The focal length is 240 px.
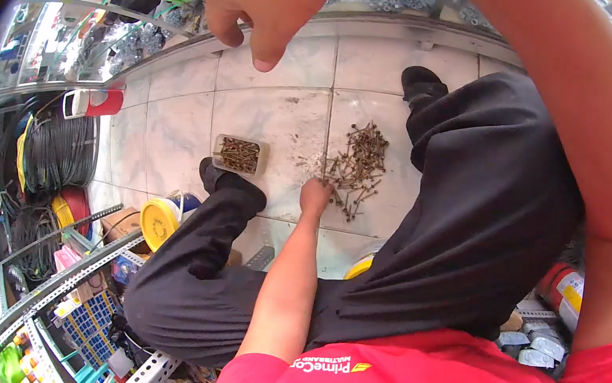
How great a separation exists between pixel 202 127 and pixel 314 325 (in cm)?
71.3

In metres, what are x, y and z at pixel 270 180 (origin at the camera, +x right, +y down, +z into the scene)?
(-0.107, -0.033, 0.726)

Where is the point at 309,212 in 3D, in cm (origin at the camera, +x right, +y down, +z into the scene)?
(0.8, 4.5, 53.6)

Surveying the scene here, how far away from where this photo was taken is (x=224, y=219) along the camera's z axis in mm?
529

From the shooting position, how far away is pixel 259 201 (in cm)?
72.5

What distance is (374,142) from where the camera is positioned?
0.61m

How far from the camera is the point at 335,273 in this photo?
71.5cm

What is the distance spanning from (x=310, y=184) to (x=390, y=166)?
0.22 m

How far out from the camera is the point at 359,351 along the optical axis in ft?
0.66

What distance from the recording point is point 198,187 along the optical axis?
82.0cm

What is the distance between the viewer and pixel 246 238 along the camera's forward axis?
2.694 feet

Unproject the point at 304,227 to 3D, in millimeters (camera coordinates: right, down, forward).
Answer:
(-4, 74, 501)

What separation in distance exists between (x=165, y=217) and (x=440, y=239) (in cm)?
75.7

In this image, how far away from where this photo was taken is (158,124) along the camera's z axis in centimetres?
84.0

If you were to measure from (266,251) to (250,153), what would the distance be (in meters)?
0.31

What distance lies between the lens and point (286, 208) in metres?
0.74
